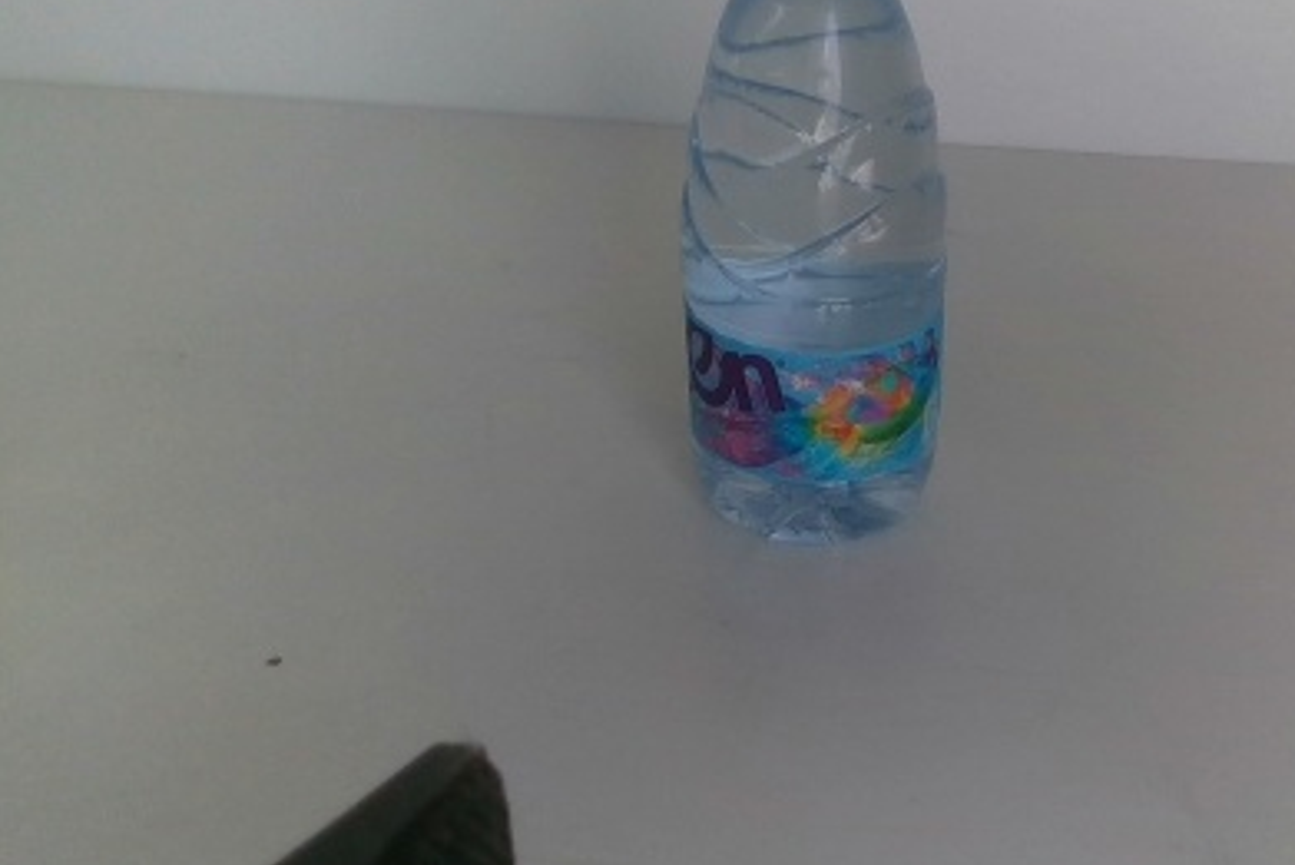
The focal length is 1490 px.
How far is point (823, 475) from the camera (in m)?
0.373
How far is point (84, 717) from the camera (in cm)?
32.6
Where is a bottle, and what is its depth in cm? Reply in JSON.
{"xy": [816, 190], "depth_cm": 33.7}
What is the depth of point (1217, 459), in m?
0.438
